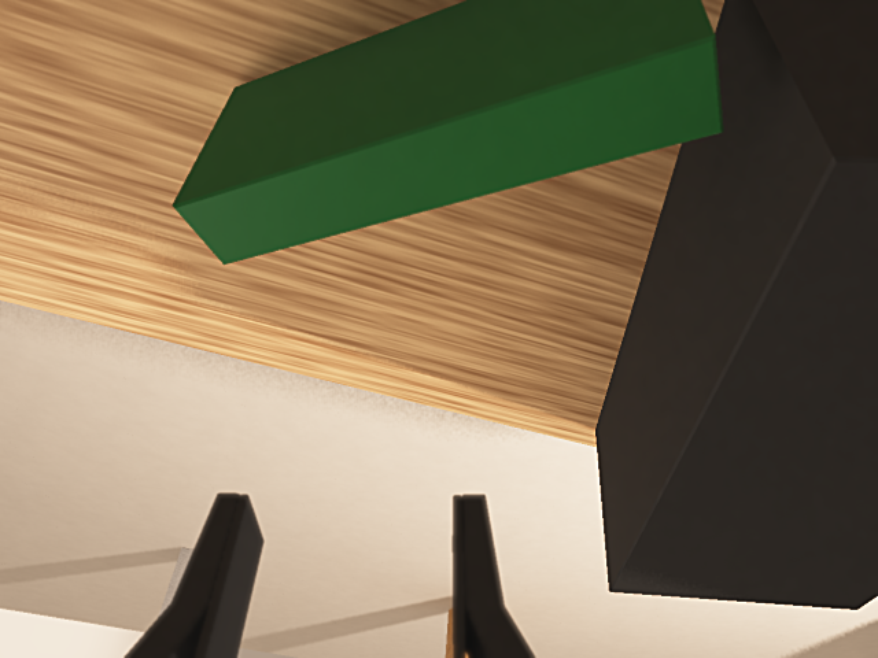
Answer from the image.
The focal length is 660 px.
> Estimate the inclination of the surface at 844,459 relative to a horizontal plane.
Approx. 0°.
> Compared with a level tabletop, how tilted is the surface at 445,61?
Approx. 90°.
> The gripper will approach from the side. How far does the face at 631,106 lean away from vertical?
Approx. 90°.
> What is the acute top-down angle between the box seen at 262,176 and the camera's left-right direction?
Approx. 22°.
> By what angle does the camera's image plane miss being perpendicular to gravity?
Approx. 50°.
